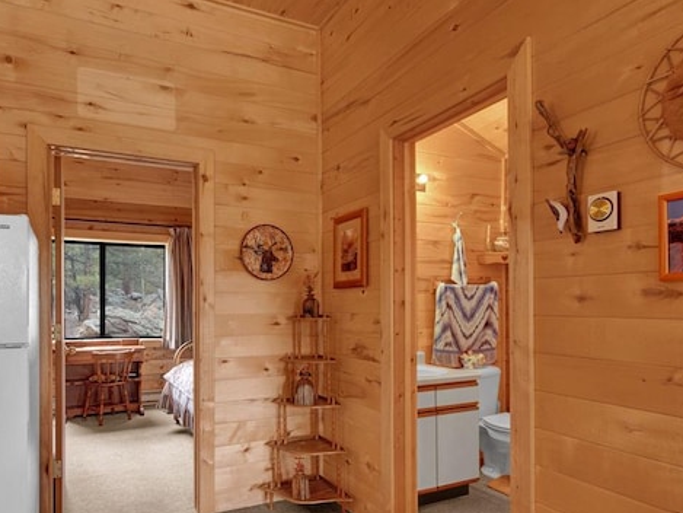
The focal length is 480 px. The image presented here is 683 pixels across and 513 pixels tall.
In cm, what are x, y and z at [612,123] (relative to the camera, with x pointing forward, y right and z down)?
(164, 85, -42)

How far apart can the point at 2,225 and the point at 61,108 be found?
3.87ft

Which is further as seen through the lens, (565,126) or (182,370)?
(182,370)

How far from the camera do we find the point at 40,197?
96.0 inches

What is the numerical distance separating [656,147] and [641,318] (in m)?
0.50

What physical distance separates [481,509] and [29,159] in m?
3.32

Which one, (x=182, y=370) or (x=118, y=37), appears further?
(x=182, y=370)

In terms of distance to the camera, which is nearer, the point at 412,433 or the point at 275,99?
the point at 412,433

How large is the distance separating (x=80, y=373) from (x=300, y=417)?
3.52 m

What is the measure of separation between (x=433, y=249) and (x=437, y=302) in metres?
0.40

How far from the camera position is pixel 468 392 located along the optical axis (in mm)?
3165

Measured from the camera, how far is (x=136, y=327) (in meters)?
6.25

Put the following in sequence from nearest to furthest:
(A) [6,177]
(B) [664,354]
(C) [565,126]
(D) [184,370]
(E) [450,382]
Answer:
1. (B) [664,354]
2. (C) [565,126]
3. (A) [6,177]
4. (E) [450,382]
5. (D) [184,370]

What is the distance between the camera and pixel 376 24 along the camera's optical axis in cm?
281

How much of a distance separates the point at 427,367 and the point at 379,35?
7.06 feet

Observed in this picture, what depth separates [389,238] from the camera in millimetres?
2607

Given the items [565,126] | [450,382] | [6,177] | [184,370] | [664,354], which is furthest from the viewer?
[184,370]

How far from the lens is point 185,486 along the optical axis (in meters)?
3.17

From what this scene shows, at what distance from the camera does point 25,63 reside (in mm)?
2475

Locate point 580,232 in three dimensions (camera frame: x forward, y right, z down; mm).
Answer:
(1694, 795, -75)

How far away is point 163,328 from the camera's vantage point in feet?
20.7

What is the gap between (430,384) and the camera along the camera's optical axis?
301 centimetres

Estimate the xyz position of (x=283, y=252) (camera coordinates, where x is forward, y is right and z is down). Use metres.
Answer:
(3.11, -0.39, -0.02)
